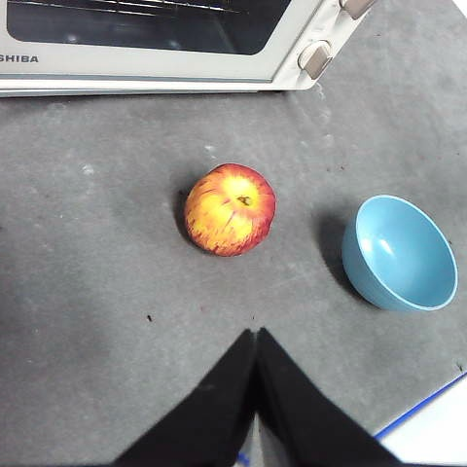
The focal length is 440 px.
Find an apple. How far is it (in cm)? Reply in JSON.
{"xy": [231, 203], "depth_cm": 34.8}
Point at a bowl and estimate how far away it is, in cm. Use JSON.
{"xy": [399, 262], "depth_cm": 48.2}
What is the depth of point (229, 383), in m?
0.090
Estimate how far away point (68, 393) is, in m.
0.290
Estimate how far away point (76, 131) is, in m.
0.390
